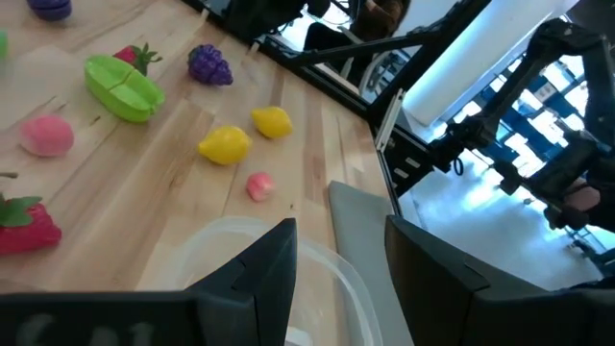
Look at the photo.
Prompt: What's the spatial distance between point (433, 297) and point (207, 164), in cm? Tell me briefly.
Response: The distance is about 30cm.

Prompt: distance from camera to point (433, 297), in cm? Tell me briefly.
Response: Its depth is about 7cm.

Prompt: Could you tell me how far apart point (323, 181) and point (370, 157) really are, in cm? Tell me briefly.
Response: They're about 19cm apart.

